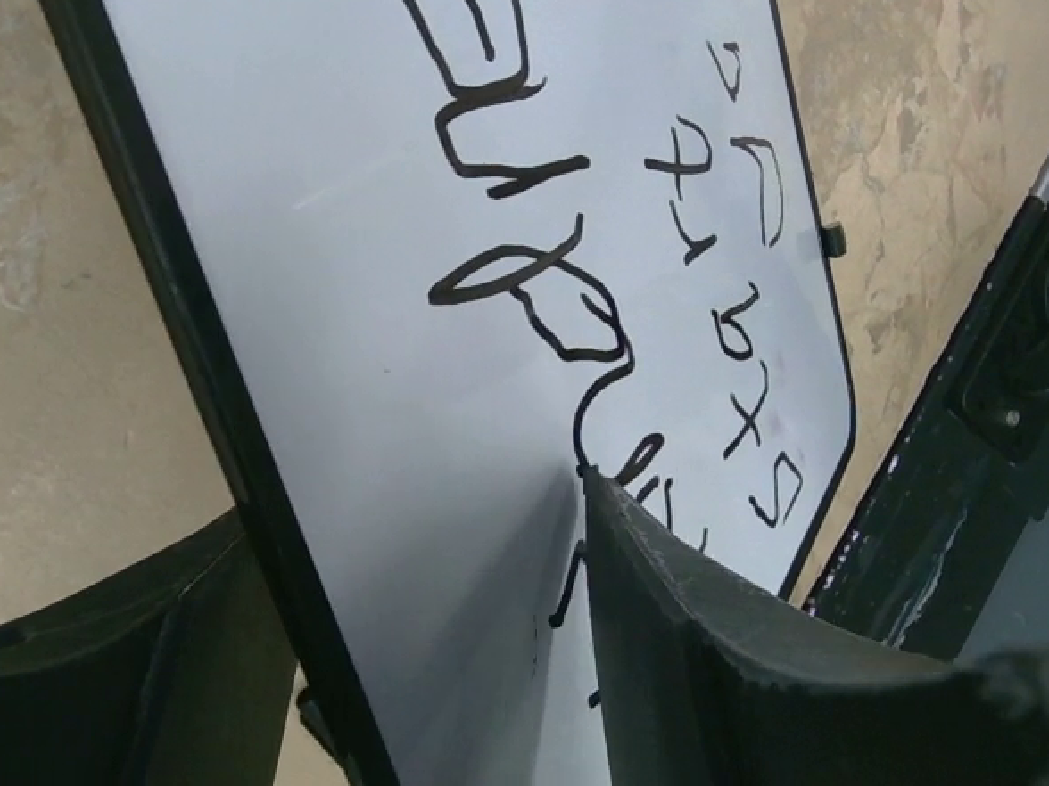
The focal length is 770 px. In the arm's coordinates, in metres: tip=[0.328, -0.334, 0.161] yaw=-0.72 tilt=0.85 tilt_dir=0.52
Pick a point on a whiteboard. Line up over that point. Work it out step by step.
Whiteboard: at (473, 116)
Spot straight below the gripper: (447, 490)
Offset right in the image ≈ -0.002 m
Offset up in the image ≈ 0.066 m
Image right, in the arm's axes = (cos(yaw), sin(yaw)) = (cos(-0.72), sin(-0.72)) = (0.752, -0.659)
Image up, in the arm's axes = (-sin(yaw), cos(yaw)) = (0.659, 0.752)
Move = offset right × image right + offset up × image up = -0.002 × (0.752, -0.659) + 0.066 × (0.659, 0.752) = (0.042, 0.051) m
Target = tip + move = (0.328, -0.334) + (0.042, 0.051) = (0.370, -0.283) m
Length of the move = √(0.042² + 0.051²) = 0.066 m
Already lined up (within 0.02 m)? 0.066 ≥ 0.02, so no
